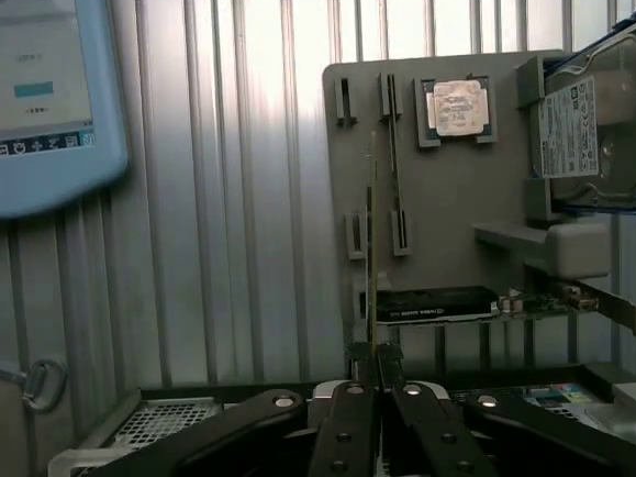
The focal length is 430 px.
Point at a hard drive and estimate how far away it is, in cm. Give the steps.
Location: (611, 133)
Edge pixels: (607, 37), (616, 209)
Size in the image = √((616 - 607)² + (209 - 37)²) = 172 px
Actual size ≈ 10.2 cm
Depth = focal length × actual size / size in the image = 430 × 10.2 / 172 = 25.5 cm
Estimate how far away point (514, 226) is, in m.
0.333
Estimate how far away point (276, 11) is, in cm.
35.6
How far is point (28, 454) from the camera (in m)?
0.362
